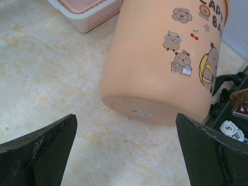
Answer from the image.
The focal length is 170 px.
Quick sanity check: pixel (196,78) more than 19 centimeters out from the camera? yes
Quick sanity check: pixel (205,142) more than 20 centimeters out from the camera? no
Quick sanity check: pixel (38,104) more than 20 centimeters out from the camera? yes
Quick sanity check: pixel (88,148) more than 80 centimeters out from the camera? no
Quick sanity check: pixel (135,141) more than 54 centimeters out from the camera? no
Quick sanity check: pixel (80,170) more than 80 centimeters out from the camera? no
